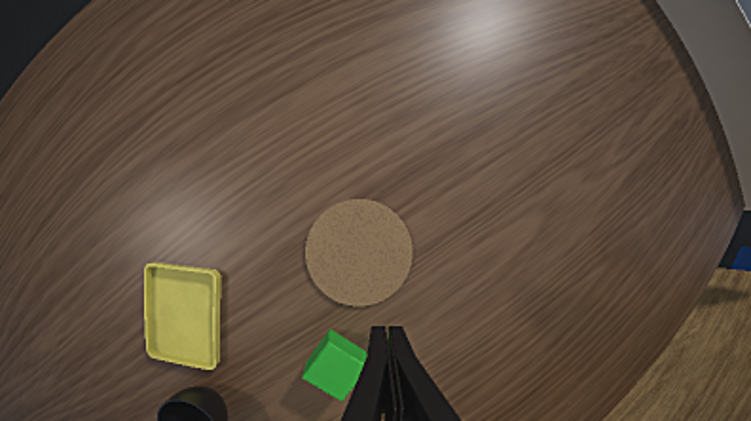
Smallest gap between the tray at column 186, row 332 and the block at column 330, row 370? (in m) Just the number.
0.083

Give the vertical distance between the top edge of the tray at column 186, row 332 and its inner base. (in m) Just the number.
0.010

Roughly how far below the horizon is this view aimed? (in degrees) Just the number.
82

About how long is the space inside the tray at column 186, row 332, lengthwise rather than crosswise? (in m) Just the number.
0.088

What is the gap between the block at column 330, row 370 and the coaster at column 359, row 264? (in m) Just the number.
0.026

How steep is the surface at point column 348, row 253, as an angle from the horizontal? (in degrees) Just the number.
0

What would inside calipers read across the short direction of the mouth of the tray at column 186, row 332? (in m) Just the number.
0.072

